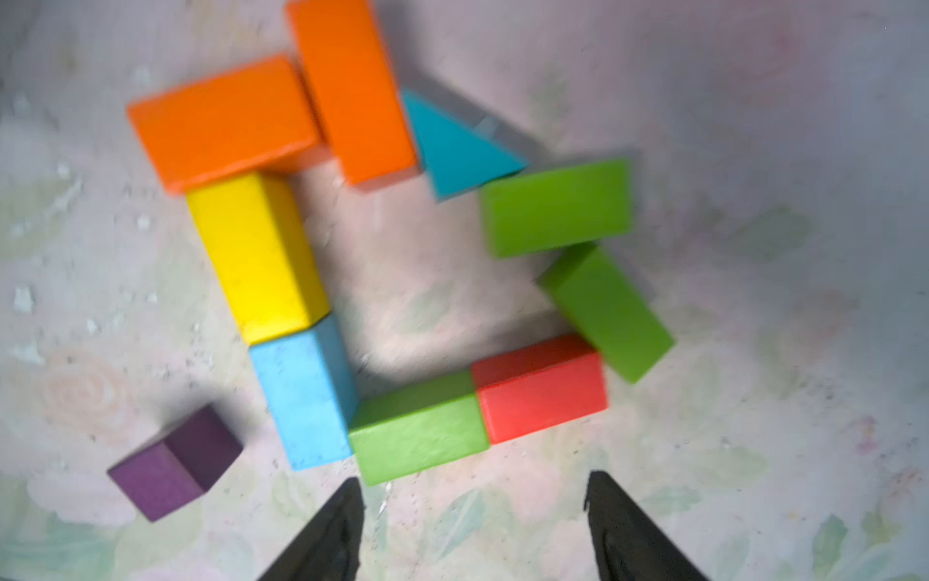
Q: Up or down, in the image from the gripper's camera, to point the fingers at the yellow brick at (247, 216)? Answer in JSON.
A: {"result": "up"}
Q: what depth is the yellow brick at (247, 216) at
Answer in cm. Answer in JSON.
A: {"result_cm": 12.4}
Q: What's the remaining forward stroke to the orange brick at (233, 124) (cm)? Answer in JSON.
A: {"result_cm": 6.8}
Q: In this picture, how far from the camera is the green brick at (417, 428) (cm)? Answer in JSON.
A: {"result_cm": 15.2}
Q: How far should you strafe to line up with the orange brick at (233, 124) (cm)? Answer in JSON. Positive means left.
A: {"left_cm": 8.5}
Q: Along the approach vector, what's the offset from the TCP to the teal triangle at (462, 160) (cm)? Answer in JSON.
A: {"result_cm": 7.4}
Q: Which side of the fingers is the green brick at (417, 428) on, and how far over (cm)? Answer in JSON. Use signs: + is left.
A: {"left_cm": 2.3}
